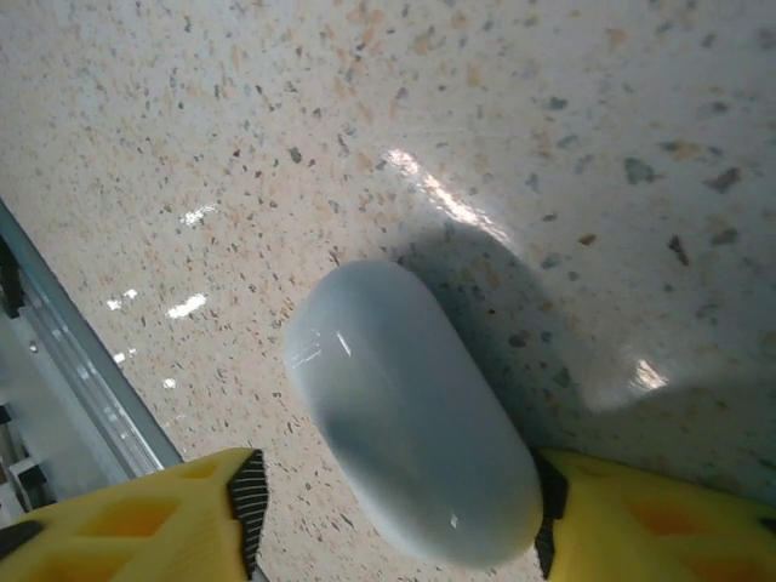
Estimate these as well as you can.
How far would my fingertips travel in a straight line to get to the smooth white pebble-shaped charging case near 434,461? ~0.021m
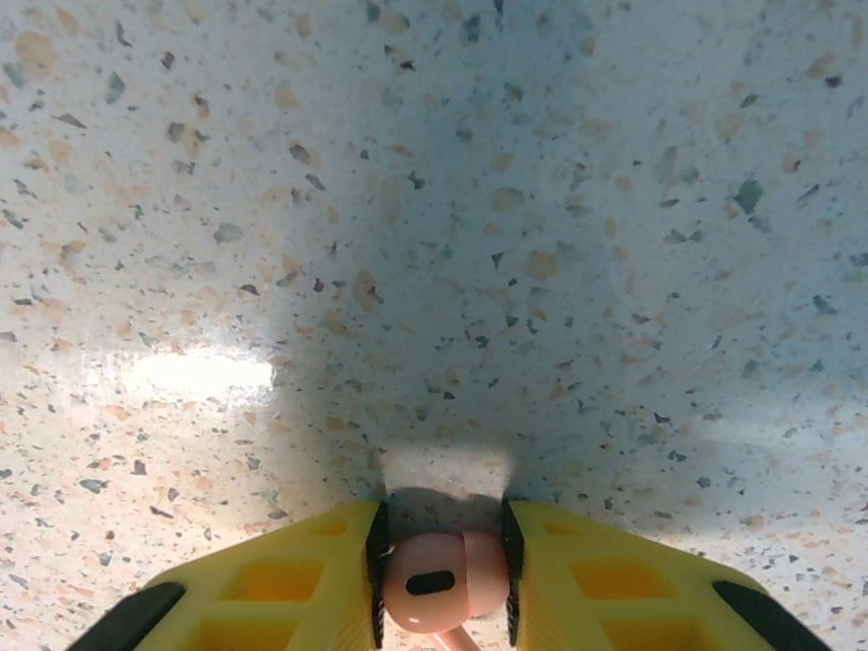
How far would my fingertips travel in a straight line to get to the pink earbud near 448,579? ~0.010m
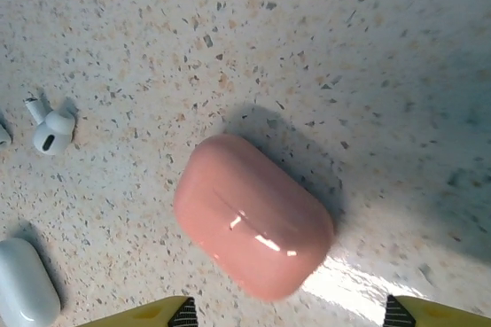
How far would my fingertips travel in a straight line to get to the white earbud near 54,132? ~0.147m
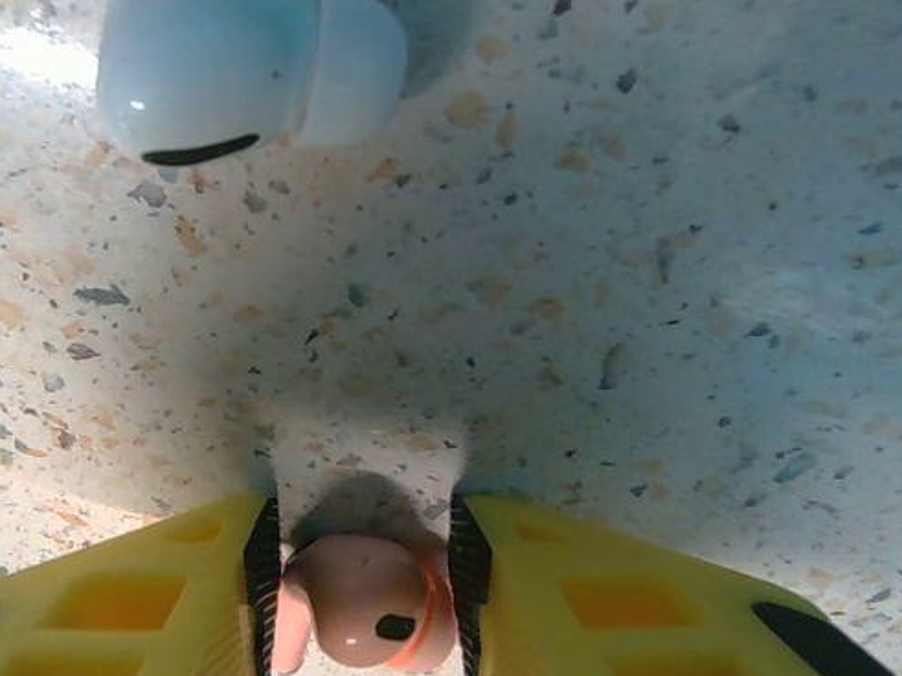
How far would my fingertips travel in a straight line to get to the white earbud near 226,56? ~0.067m
